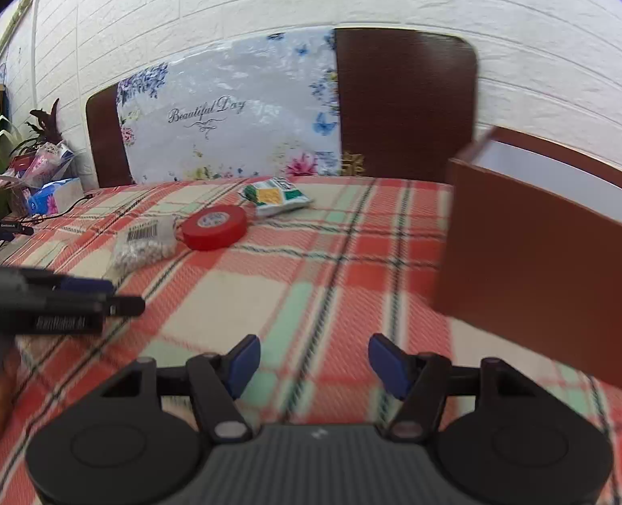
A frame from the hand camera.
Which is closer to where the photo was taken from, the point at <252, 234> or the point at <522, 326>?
The point at <522, 326>

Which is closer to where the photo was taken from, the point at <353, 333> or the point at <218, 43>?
The point at <353, 333>

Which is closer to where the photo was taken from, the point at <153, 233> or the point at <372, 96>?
The point at <153, 233>

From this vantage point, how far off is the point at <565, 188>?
0.210 m

